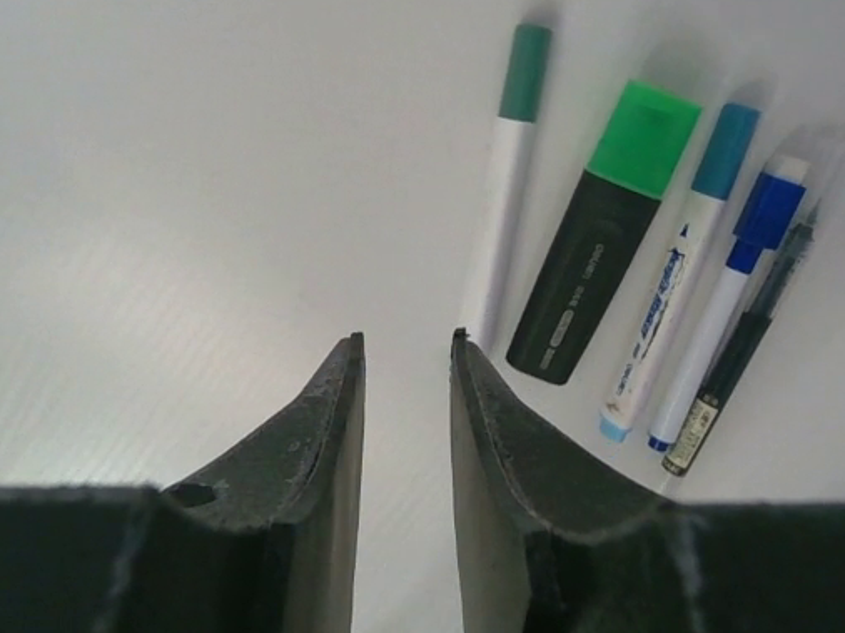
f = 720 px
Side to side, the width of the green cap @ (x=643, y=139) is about 25 millimetres.
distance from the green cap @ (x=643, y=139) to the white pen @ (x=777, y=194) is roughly 47 millimetres
